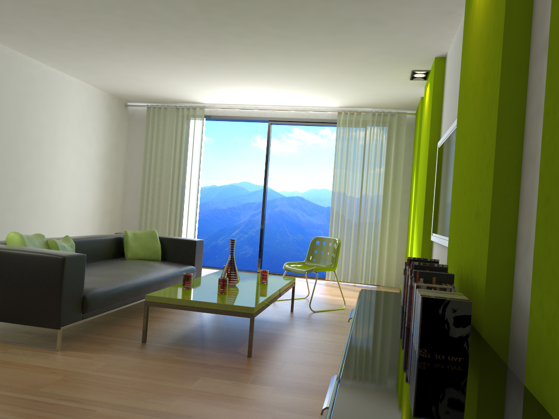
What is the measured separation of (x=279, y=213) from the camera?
13836 millimetres

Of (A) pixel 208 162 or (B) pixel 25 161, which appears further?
(A) pixel 208 162

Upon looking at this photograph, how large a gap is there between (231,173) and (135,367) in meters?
11.0

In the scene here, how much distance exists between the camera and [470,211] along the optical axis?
7.64 ft

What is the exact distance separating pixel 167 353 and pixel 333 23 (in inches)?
116

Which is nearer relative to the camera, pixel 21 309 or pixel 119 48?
pixel 21 309

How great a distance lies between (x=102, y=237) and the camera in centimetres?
496

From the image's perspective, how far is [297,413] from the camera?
2442 mm

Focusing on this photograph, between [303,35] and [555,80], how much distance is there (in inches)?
135

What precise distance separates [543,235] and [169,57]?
4.88 m

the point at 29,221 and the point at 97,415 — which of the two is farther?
the point at 29,221

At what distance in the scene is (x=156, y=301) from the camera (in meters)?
3.45

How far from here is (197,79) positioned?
628cm

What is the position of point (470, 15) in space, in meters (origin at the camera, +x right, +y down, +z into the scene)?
(1.09, -1.12, 2.77)

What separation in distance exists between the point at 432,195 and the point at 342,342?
1798 mm

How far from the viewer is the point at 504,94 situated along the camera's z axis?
1.91 metres

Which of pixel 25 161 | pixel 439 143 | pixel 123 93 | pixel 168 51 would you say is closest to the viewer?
pixel 439 143

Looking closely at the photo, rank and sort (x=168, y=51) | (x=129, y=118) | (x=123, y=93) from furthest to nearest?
(x=129, y=118) > (x=123, y=93) > (x=168, y=51)

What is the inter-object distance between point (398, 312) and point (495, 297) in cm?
48

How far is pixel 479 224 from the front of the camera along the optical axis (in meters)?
2.11

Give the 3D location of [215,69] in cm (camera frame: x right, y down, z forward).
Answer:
(-75, -166, 572)

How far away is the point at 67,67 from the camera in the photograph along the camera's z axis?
616 centimetres

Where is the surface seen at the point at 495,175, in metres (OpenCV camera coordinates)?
(0.85, -0.13, 1.91)
